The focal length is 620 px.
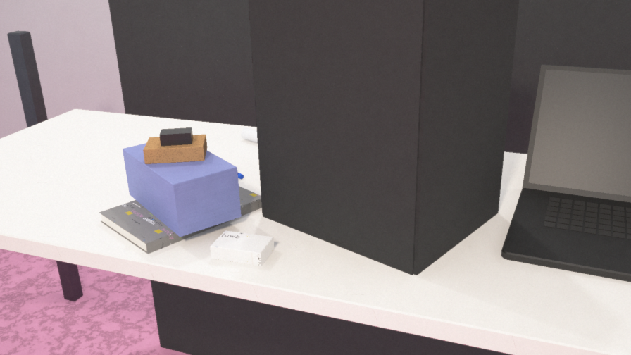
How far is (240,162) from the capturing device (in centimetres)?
124.0

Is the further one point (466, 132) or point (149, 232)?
point (149, 232)

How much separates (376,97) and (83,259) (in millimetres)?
504

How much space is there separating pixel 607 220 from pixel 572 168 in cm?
12.7

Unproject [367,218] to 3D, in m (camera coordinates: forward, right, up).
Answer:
(0.856, 0.073, -0.056)

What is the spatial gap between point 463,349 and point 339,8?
123.0cm

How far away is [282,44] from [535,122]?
48.3 cm

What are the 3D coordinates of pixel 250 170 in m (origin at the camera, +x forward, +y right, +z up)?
(1.200, -0.126, 0.014)

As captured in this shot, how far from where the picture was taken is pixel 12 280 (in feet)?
8.545

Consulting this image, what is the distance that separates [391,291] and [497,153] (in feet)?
0.961

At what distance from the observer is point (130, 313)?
236.6cm

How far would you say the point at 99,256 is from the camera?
3.002 ft

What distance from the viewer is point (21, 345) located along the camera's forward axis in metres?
2.201

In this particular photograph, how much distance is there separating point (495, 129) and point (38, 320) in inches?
79.89

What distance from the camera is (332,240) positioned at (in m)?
0.919

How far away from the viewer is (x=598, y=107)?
3.390 feet

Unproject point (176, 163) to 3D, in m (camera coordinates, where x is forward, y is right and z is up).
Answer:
(0.961, -0.216, 0.022)

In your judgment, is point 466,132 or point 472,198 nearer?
point 466,132

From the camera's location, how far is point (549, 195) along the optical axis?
1.030 metres

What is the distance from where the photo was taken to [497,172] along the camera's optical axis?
3.148ft
